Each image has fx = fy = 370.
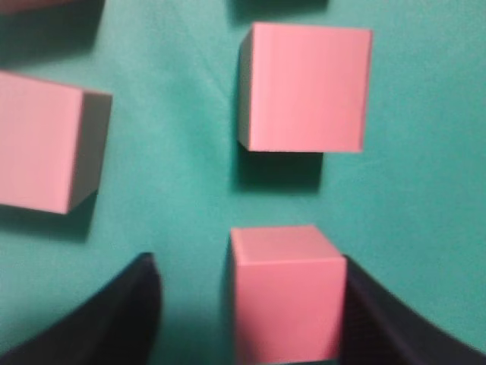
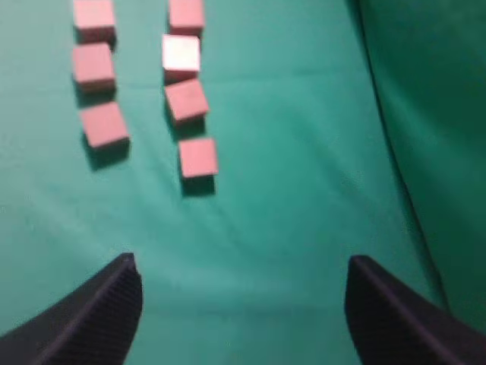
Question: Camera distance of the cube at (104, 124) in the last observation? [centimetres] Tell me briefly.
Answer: About 30.1 centimetres from the camera.

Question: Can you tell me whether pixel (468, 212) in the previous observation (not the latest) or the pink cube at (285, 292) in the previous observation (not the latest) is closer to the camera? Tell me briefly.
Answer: The pink cube at (285, 292) in the previous observation (not the latest), it seems.

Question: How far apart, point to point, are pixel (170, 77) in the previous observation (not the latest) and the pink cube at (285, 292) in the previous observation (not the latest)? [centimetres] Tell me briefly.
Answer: About 7.2 centimetres.

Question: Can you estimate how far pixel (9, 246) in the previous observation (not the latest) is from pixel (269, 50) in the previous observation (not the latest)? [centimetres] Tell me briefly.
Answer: Roughly 10.1 centimetres in a straight line.

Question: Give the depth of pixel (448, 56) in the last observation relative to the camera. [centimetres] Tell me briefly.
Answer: Pixel (448, 56) in the last observation sits about 31.4 centimetres away.

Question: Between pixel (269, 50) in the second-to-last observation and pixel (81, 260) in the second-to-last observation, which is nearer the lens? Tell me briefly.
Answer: The closer one is pixel (269, 50) in the second-to-last observation.

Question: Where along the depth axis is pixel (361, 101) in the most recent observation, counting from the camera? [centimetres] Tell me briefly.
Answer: Depth: 38.7 centimetres.

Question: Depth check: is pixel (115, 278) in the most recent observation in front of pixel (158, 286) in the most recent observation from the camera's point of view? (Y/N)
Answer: Y.

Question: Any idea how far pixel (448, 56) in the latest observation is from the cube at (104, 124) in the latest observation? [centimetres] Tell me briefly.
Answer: It's about 28.9 centimetres.

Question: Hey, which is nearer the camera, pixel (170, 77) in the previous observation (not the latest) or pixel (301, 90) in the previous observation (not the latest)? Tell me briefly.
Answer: Pixel (301, 90) in the previous observation (not the latest) is the nearer one.

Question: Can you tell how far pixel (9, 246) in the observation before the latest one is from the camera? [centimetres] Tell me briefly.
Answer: I'd estimate 12.0 centimetres.

